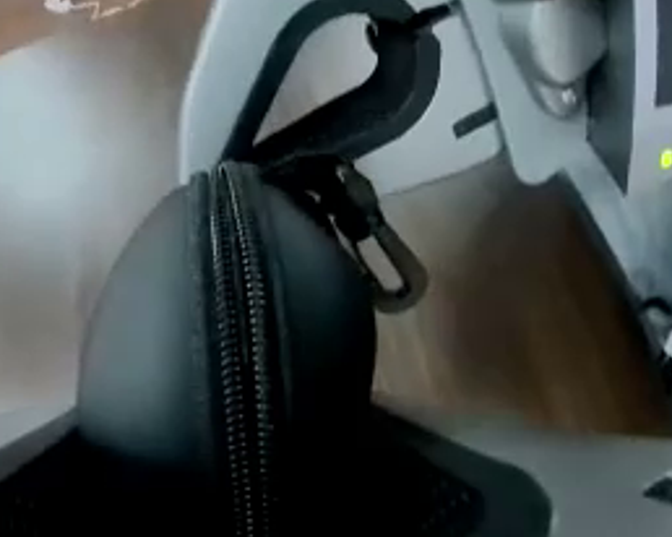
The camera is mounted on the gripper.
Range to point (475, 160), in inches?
Looks like 5.2 inches.
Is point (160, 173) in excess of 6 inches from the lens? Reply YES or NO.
YES
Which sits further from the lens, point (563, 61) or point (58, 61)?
Point (58, 61).
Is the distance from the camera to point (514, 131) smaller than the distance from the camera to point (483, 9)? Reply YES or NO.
NO
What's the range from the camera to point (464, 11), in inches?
Roughly 3.8 inches from the viewpoint.
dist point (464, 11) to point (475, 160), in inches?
Close to 1.9 inches.
